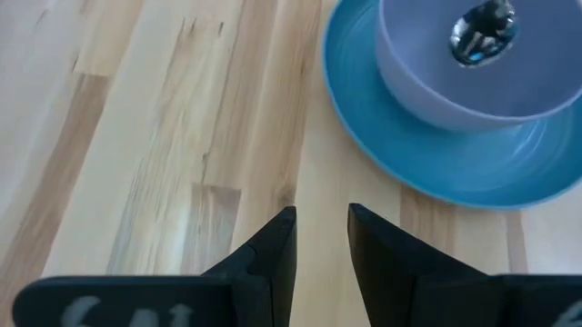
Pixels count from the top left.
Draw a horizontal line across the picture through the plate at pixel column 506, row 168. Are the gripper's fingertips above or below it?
below

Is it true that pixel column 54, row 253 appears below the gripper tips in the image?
yes

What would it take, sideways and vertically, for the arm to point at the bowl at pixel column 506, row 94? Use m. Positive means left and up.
-0.170, 0.029

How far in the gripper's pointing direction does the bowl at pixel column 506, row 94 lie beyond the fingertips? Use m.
0.158

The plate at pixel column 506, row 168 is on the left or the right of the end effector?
right

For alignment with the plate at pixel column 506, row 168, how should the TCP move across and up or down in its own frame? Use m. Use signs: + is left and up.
-0.173, -0.032

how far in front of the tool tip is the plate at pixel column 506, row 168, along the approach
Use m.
0.141

